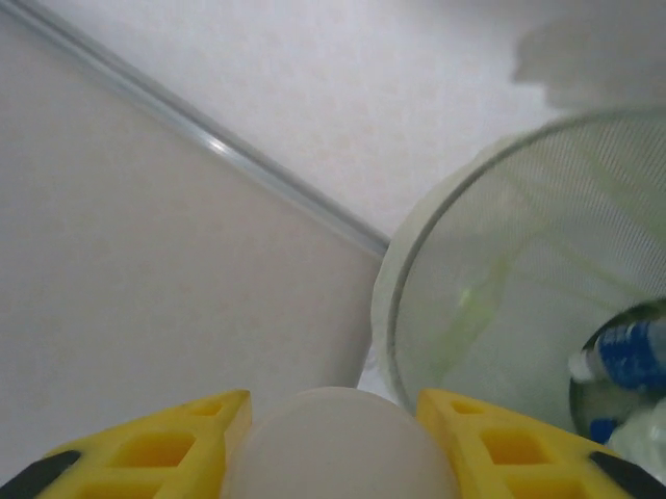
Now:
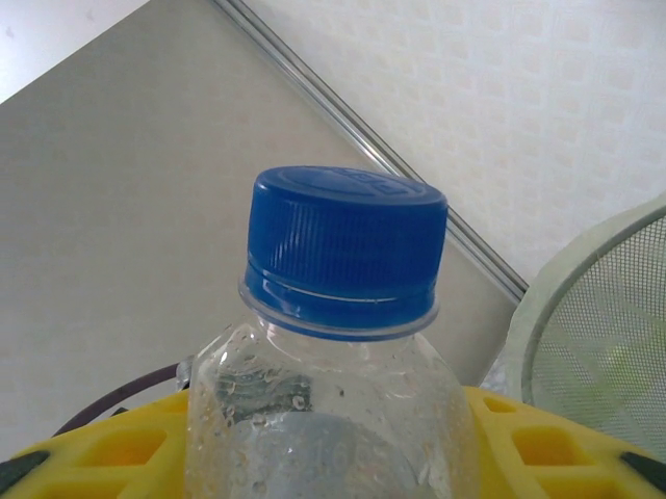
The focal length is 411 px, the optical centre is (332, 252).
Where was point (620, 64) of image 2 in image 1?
[422, 50]
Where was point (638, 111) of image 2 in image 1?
[446, 91]
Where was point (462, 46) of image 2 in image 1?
[277, 35]
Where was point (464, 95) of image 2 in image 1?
[292, 82]
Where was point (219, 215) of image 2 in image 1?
[53, 252]
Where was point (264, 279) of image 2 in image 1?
moved
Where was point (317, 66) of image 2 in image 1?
[130, 59]
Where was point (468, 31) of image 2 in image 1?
[279, 21]
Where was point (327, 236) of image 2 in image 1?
moved
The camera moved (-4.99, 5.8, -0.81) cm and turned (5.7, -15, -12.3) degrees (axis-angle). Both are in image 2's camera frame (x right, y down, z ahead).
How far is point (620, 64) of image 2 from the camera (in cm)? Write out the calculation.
Match in image 1: (422, 50)
Lens distortion: small
With the camera's turn undone = (422, 50) rotated by (-5.7, 15, 12.3) degrees = (579, 116)
Parallax in y = 116 − 64 = 52 px
Pixels from centre = 116 − 252 = -136 px
Depth = (focal length × move down − pixels from centre × move ahead) ÷ parallax = (411 × 5.8 − (-136) × (-0.81)) ÷ 52 = (2383.8 − 110.16) ÷ 52 = 2273.64 ÷ 52 = 43.7 cm
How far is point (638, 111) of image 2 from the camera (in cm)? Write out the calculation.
Match in image 1: (446, 91)
Lens distortion: small
With the camera's turn undone = (446, 91) rotated by (-5.7, 15, 12.3) degrees = (599, 162)
Parallax in y = 162 − 111 = 51 px
Pixels from centre = 162 − 252 = -90 px
Depth = (focal length × move down − pixels from centre × move ahead) ÷ parallax = (411 × 5.8 − (-90) × (-0.81)) ÷ 51 = (2383.8 − 72.9) ÷ 51 = 2310.9 ÷ 51 = 45.3 cm
